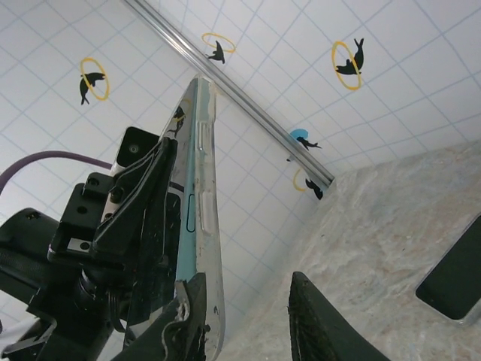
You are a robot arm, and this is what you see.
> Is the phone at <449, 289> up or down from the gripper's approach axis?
Shift down.
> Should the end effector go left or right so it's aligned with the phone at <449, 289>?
Right for the phone at <449, 289>.
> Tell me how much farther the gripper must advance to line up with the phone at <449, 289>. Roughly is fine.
7 in ahead.
